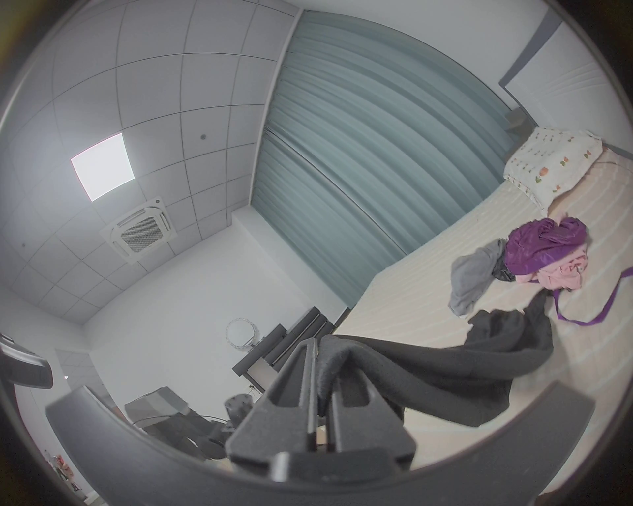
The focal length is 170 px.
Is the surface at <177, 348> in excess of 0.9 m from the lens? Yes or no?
yes

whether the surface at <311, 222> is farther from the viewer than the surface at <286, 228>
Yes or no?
no

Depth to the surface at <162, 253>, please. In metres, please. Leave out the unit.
2.34

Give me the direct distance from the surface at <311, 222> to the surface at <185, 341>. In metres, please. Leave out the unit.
2.80

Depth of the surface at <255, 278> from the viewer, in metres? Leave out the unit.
3.07

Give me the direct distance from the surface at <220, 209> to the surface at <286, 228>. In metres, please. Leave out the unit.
1.28

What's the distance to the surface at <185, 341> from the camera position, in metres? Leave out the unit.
2.16

